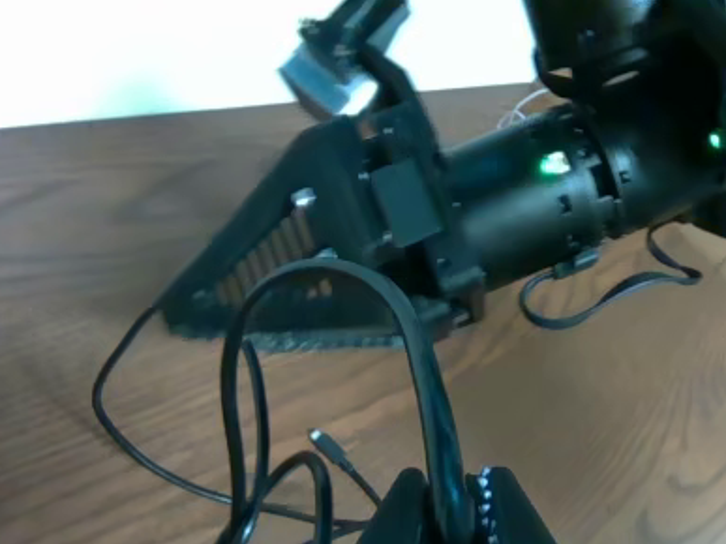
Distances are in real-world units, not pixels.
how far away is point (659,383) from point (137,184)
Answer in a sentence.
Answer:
Taking depth into account, point (137,184) and point (659,383) are 0.53 metres apart.
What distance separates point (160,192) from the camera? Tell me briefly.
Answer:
The distance from the camera to point (160,192) is 0.53 metres.
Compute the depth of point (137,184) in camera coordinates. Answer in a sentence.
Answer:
The estimated depth of point (137,184) from the camera is 0.52 metres.
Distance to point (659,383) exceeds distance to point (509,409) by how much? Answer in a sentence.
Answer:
The depth of point (659,383) exceeds that of point (509,409) by 0.10 metres.
